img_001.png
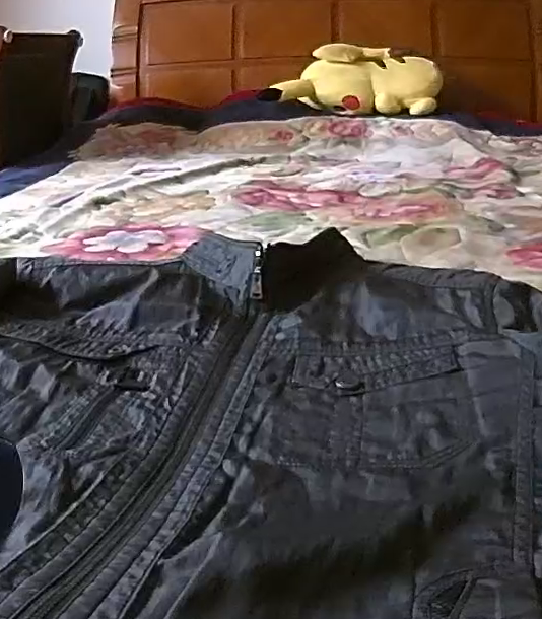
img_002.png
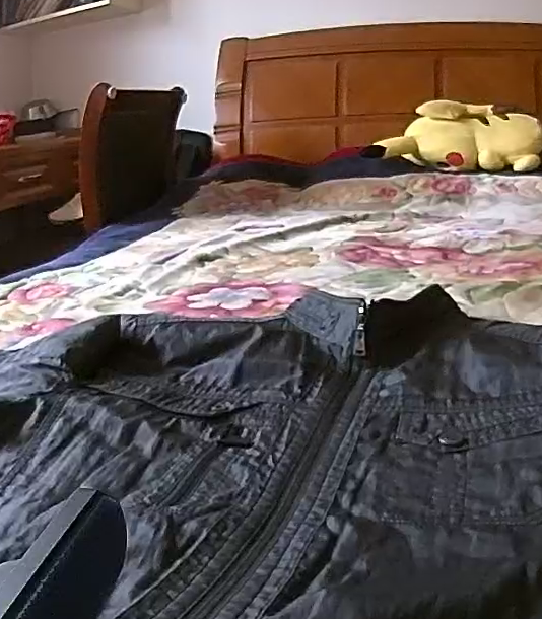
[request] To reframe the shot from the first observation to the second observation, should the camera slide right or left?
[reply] left
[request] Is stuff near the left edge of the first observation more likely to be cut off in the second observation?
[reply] no
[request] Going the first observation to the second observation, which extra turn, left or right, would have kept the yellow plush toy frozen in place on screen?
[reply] right
